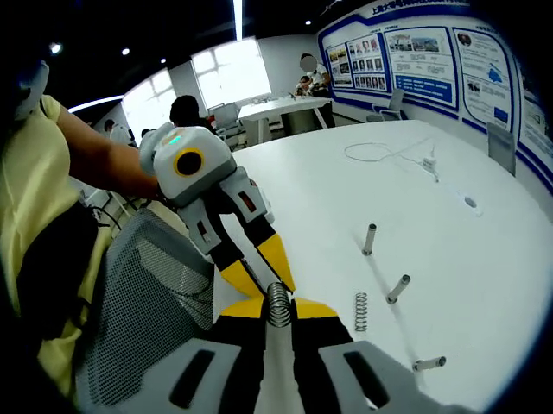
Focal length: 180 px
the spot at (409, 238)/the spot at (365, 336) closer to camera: the spot at (365, 336)
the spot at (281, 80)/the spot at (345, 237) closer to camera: the spot at (345, 237)
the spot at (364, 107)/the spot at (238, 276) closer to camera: the spot at (238, 276)
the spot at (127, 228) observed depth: 20 centimeters
